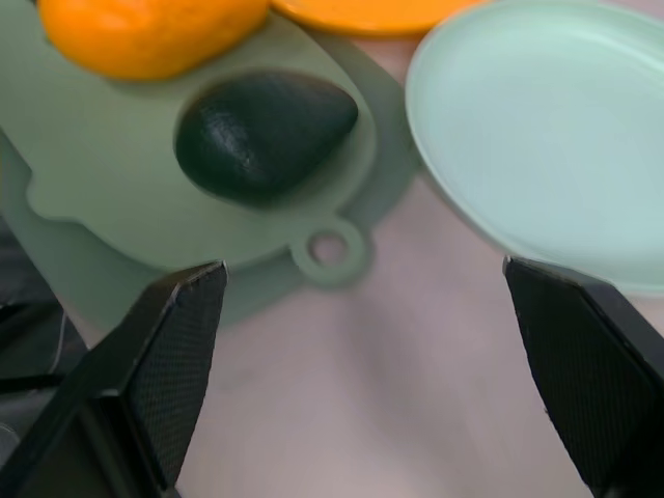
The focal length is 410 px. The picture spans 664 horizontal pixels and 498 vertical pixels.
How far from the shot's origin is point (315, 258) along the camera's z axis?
19.3 cm

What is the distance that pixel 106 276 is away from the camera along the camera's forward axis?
0.189 m

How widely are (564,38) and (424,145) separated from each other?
145mm

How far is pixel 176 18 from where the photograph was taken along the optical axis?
0.670 feet

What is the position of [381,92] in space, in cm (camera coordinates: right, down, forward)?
(3.2, -9.2, 24.3)

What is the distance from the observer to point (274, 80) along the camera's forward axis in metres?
0.184

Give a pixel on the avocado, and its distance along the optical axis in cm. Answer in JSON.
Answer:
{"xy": [260, 134], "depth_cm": 16.9}

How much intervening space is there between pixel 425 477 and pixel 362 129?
17.1 centimetres

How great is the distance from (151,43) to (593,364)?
0.225 metres

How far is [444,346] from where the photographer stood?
177mm

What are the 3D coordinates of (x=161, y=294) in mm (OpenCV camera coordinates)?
(-30, 8, 73)

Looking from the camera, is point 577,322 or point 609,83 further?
point 609,83

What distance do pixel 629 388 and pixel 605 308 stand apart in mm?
13

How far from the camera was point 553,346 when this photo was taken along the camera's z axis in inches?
3.11

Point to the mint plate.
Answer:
(550, 136)

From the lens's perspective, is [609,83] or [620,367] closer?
[620,367]

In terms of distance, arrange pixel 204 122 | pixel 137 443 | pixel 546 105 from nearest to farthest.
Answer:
1. pixel 137 443
2. pixel 204 122
3. pixel 546 105

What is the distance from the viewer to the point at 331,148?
0.630 feet

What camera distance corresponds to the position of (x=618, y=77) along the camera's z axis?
25.5 centimetres
